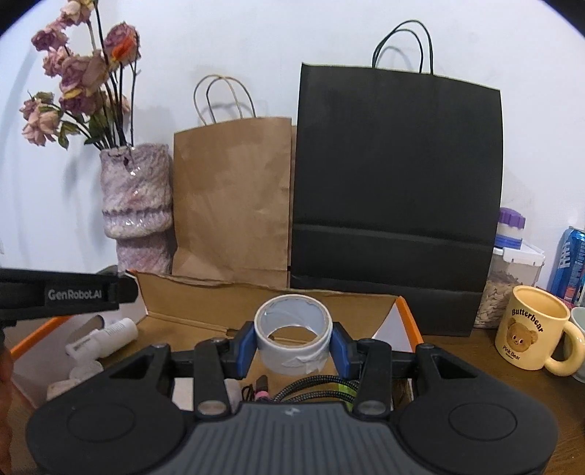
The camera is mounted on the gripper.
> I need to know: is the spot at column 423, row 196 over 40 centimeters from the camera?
No.
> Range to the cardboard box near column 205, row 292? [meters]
About 0.306 meters.
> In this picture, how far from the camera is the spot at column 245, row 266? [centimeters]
The spot at column 245, row 266 sits about 38.3 centimeters away.
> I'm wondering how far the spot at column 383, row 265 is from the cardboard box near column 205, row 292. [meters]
I'd say 0.211 meters.
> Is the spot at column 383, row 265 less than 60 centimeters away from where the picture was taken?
Yes.
